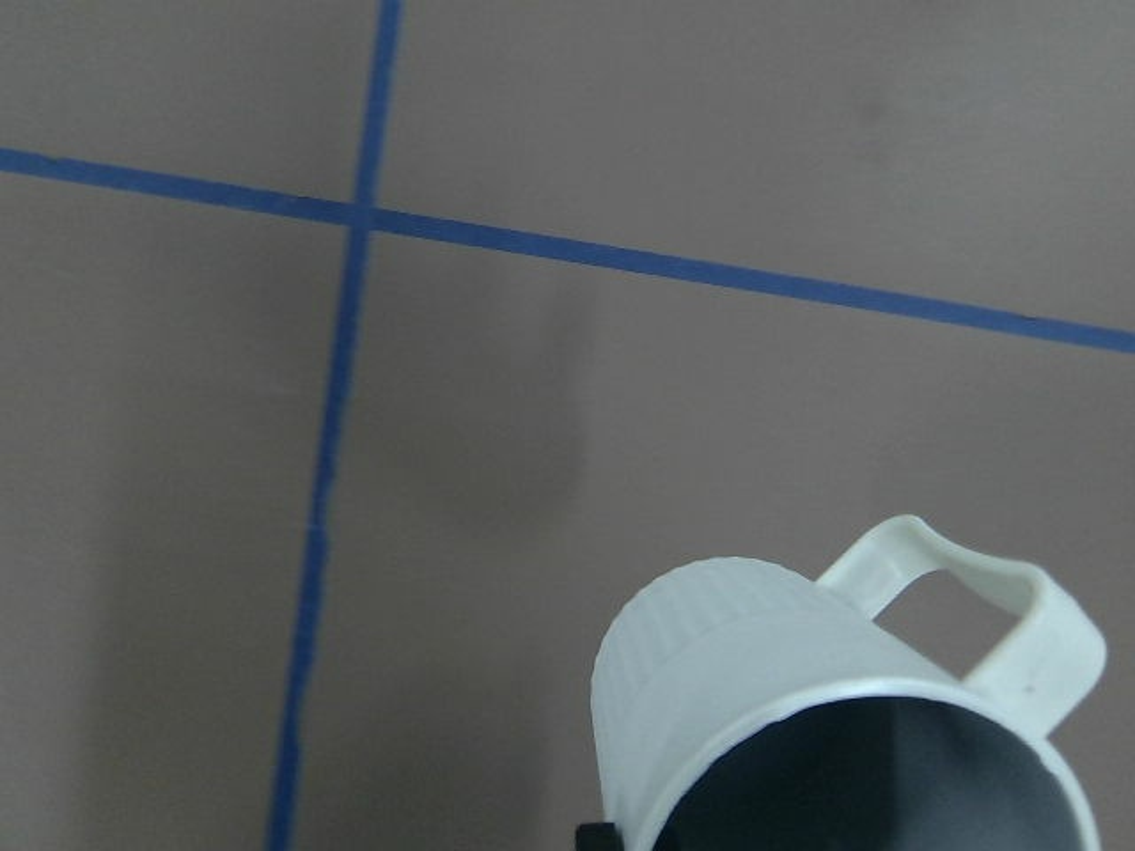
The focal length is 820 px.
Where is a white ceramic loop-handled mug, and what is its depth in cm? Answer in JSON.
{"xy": [763, 718], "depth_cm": 14.2}
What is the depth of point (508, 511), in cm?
38.2
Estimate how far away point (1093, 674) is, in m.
0.191
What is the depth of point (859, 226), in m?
0.395
